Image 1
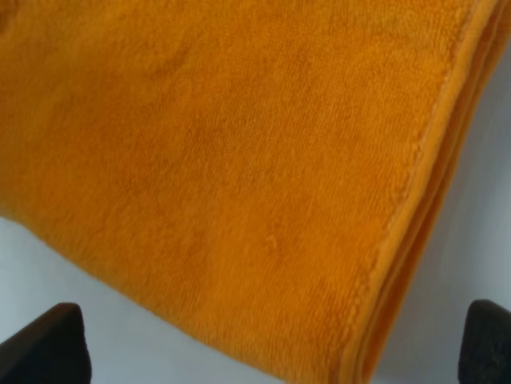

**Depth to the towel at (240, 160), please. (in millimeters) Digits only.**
197

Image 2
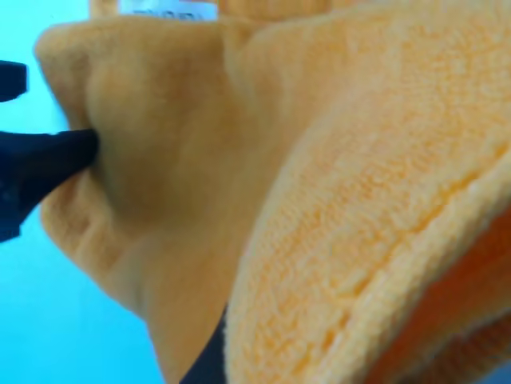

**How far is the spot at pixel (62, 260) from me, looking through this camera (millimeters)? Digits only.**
335

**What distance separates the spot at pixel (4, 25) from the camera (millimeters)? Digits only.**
342

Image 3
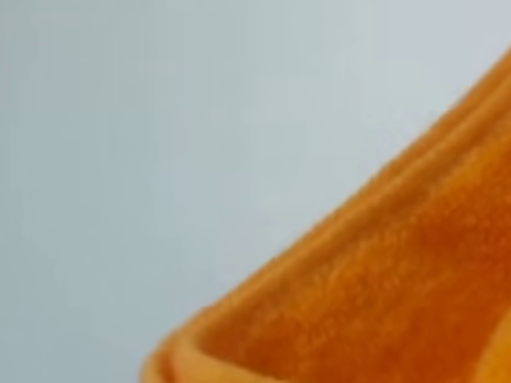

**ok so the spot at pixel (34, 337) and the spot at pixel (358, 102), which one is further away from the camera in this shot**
spot at pixel (34, 337)

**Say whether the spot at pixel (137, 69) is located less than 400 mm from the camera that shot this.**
Yes.

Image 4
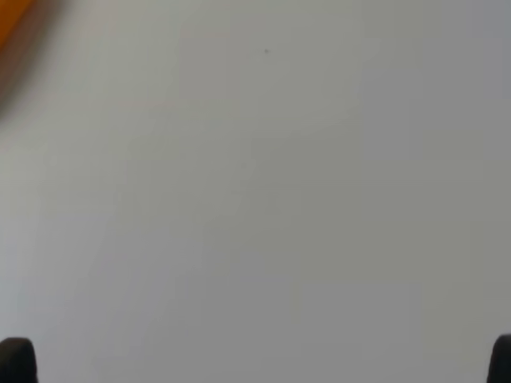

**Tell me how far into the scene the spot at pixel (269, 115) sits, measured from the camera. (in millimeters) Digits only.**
466

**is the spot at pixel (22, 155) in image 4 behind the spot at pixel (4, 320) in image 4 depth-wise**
Yes.

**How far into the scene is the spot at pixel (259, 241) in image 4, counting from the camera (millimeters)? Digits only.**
410

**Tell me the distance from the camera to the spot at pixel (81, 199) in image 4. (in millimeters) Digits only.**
431

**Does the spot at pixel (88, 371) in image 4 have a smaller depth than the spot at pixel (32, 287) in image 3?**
No.

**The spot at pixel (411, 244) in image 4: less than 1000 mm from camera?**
Yes.

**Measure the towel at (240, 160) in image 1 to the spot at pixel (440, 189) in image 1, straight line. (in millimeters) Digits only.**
77

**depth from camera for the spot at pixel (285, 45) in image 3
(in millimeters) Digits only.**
244

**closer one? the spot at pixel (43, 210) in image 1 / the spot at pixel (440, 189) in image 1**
spot at pixel (440, 189) in image 1

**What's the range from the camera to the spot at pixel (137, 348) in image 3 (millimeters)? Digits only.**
254

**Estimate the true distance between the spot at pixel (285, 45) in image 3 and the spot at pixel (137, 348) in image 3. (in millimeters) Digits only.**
91

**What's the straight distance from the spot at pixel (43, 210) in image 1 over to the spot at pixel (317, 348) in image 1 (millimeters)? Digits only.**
136

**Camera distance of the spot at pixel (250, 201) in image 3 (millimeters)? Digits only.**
237

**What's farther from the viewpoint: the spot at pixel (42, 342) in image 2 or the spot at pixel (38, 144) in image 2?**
spot at pixel (42, 342) in image 2

